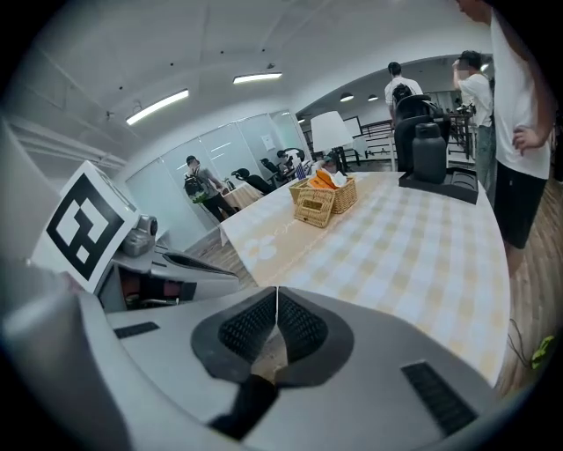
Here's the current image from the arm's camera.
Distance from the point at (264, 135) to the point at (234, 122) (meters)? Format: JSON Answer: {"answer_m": 0.95}
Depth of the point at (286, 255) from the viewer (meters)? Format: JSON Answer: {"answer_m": 0.38}
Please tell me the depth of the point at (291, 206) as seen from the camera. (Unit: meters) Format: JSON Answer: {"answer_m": 0.65}
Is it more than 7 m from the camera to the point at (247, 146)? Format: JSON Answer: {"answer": false}
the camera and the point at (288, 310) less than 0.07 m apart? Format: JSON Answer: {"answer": false}
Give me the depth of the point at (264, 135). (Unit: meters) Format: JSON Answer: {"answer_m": 3.59}
